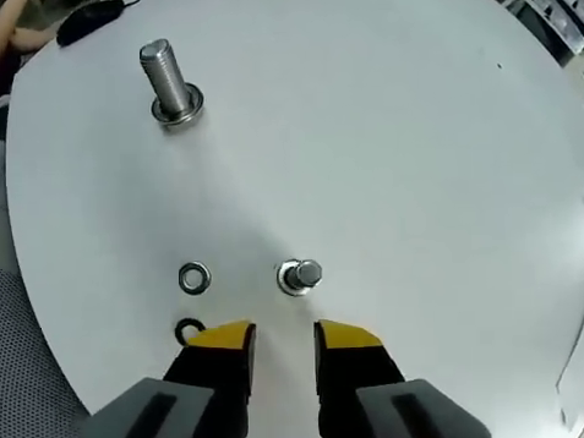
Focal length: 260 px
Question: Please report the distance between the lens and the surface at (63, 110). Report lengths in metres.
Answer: Approximately 0.158 metres

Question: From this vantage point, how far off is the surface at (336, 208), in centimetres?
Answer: Approximately 15.3 centimetres

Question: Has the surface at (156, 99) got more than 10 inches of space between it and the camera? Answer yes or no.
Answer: No

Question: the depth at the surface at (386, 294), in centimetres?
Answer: Approximately 14.2 centimetres

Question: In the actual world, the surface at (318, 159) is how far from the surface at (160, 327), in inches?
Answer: Approximately 5.6 inches

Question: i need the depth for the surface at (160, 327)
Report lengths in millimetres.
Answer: Approximately 126 millimetres

